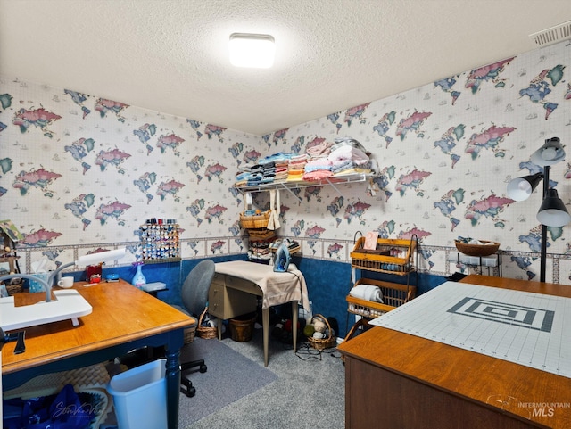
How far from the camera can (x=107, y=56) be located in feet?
6.82

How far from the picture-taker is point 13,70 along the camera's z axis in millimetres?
2279

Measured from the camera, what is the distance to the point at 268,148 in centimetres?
399

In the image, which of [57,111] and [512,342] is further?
[57,111]

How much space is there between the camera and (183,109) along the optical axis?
309 cm

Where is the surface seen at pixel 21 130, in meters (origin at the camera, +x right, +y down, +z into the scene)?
(-2.11, -0.67, 2.45)

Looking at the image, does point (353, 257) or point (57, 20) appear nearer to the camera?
point (57, 20)

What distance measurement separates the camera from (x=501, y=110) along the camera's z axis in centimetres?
216

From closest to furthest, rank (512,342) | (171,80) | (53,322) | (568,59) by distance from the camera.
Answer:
(512,342) → (53,322) → (568,59) → (171,80)

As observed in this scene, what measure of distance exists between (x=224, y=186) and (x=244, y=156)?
495 mm

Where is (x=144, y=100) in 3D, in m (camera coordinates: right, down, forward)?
(-1.32, -1.07, 2.86)

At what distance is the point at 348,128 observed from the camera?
122 inches

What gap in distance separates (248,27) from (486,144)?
184cm

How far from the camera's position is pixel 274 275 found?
9.00 feet

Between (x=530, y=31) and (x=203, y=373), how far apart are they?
10.8ft

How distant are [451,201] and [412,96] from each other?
3.14 ft

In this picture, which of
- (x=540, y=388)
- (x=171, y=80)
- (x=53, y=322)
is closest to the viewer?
(x=540, y=388)

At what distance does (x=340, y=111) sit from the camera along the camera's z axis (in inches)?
124

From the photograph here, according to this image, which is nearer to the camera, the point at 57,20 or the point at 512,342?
the point at 512,342

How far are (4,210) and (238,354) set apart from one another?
2259mm

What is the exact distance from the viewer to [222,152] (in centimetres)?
370

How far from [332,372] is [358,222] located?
1359 mm

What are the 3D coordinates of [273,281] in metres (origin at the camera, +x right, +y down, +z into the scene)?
(-0.11, 0.59, 2.69)
